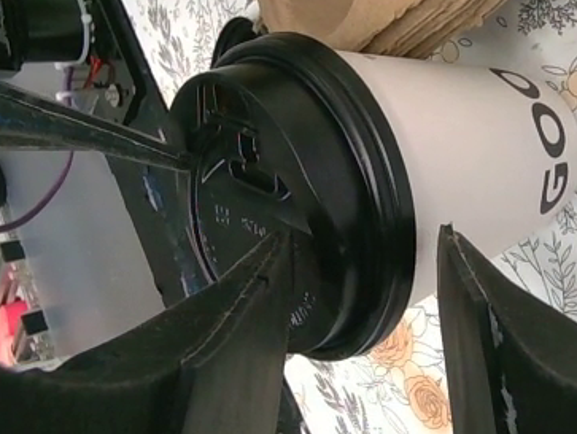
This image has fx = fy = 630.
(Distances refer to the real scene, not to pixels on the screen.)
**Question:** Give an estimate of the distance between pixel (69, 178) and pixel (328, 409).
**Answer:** In the real scene, pixel (69, 178) and pixel (328, 409) are separated by 43.5 centimetres, point to point.

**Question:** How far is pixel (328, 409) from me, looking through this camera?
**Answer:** Pixel (328, 409) lies at roughly 37.7 centimetres from the camera.

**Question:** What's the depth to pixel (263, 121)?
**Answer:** The z-distance from the camera to pixel (263, 121) is 15.3 centimetres.

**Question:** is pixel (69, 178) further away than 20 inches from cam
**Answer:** yes

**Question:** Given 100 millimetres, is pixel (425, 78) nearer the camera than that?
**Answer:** no

